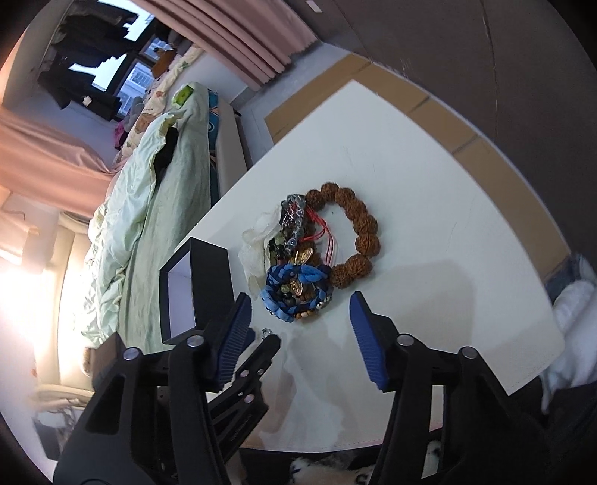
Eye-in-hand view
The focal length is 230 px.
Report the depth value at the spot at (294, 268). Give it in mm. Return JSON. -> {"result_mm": 181}
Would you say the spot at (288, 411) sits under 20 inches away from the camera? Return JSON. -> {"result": true}
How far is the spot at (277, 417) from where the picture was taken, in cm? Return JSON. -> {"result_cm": 18.4}
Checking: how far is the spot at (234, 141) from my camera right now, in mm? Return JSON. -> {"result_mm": 1077}
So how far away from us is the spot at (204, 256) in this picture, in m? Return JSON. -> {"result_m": 0.270}
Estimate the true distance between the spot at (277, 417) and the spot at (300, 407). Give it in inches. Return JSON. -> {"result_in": 1.4}
